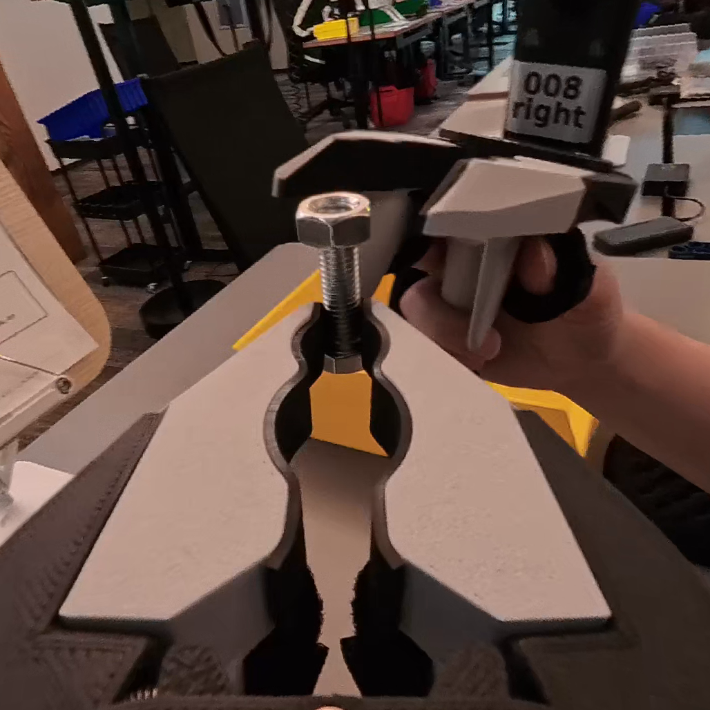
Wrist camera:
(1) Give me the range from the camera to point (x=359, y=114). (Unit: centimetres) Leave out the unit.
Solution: 400.4
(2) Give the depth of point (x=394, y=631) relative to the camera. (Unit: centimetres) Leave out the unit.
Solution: 35.7
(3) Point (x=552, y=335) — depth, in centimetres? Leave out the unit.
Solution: 25.2
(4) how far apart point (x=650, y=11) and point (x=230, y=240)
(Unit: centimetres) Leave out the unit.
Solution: 206.3
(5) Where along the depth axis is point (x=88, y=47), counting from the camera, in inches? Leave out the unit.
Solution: 69.6
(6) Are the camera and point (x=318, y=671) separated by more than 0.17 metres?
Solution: Yes
